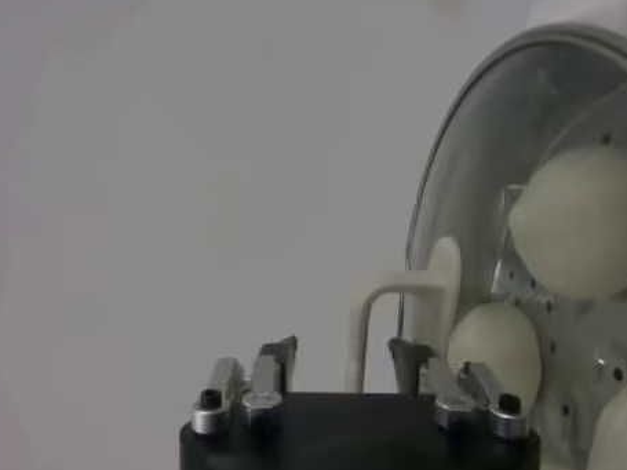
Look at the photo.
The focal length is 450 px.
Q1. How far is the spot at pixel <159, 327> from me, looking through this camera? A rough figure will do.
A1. 20 in

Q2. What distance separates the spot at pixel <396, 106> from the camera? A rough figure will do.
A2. 20 in

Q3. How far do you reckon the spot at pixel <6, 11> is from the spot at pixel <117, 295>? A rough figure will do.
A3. 12 in

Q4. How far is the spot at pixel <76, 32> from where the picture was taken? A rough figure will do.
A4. 19 in

